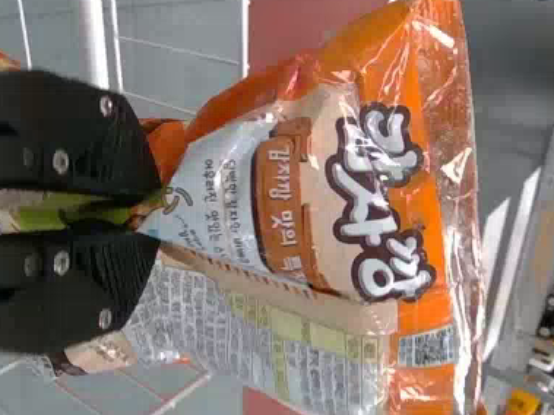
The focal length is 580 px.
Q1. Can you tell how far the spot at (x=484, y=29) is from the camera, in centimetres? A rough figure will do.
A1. It's 316 cm away.

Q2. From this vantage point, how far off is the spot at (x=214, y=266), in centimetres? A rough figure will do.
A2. It's roughly 17 cm from the lens.

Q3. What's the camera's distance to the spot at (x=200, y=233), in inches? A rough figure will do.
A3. Somewhere near 6 in.

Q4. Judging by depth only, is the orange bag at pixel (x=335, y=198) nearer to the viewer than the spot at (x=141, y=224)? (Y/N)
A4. Y

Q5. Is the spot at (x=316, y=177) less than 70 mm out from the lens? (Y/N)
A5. N

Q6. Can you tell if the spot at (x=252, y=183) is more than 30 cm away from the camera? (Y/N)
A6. N

